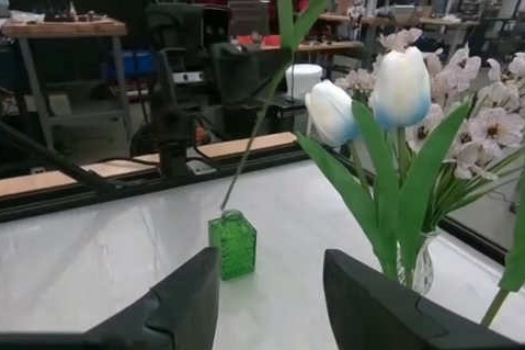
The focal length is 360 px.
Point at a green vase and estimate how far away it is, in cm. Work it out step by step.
Pixel: (232, 232)
Endpoints: (224, 212), (244, 274)
Span in the image = sqrt((244 - 224)**2 + (274 - 212)**2) = 65 px
Physical span ~ 9.2 cm
Depth = focal length * physical span / span in the image = 360 * 9.2 / 65 = 51.0 cm
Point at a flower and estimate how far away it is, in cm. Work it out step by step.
Pixel: (403, 87)
Endpoints: (399, 52), (403, 127)
Span in the image = sqrt((403 - 399)**2 + (127 - 52)**2) = 75 px
Physical span ~ 4.5 cm
Depth = focal length * physical span / span in the image = 360 * 4.5 / 75 = 21.6 cm
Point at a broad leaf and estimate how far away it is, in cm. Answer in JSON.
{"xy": [415, 192], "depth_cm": 21.7}
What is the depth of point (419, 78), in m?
0.20
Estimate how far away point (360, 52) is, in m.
3.63
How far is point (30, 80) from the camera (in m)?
2.30
